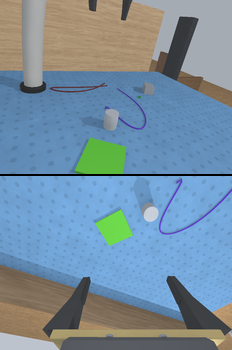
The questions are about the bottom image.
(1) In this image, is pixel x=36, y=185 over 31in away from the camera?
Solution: no
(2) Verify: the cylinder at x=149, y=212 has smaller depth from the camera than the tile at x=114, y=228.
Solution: yes
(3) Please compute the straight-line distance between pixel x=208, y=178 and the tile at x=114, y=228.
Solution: around 28.2cm
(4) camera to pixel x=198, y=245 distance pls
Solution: around 43.4cm
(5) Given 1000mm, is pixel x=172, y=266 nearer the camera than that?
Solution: yes
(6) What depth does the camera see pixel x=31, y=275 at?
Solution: around 55.2cm
